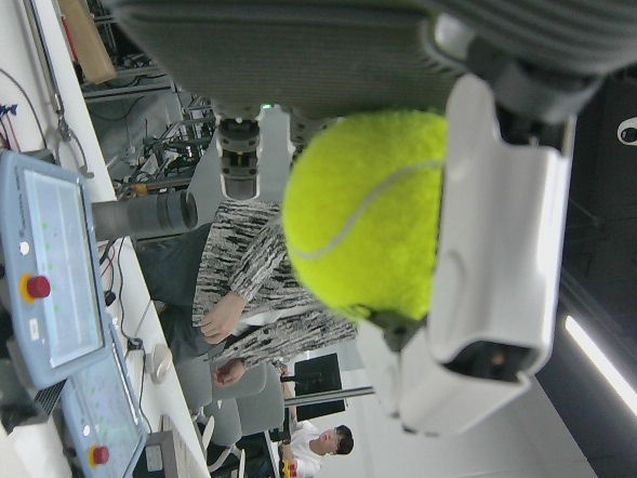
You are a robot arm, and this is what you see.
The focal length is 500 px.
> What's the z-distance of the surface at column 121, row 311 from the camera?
109.5 cm.
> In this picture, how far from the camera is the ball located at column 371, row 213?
10.4 cm.
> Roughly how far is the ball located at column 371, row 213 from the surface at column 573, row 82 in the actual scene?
5.0 cm.
